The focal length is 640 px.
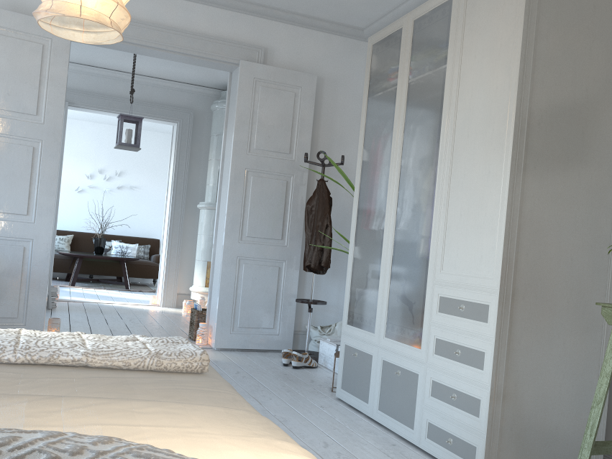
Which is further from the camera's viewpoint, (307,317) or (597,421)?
(307,317)

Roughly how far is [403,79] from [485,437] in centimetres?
187

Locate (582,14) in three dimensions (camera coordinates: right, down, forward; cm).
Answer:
(113, -88, 262)

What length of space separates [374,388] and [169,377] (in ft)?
6.69

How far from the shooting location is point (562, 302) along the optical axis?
260cm

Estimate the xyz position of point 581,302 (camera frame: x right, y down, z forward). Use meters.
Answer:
(1.15, 0.31, 2.63)

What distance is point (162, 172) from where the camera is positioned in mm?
11949

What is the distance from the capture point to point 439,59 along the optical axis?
5.50m

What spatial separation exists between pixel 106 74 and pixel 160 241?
4.71m

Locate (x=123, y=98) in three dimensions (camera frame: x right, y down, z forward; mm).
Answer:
(-2225, -1602, 7855)

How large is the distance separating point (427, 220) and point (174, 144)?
4150 millimetres

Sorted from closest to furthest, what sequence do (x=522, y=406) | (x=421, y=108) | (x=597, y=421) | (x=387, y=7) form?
(x=597, y=421) < (x=522, y=406) < (x=387, y=7) < (x=421, y=108)

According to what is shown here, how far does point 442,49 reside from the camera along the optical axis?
550 cm

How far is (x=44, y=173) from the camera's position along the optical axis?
4.65 metres

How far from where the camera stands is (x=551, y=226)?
2.57 metres

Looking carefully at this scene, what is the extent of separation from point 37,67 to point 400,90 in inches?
108

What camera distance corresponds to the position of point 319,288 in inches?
217

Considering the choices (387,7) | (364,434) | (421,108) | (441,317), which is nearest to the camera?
(441,317)

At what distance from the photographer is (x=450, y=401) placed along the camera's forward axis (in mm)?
2712

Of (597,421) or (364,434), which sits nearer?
(597,421)

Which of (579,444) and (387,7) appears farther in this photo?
(387,7)

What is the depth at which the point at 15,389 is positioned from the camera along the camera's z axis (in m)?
1.21

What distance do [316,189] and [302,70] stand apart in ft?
3.62
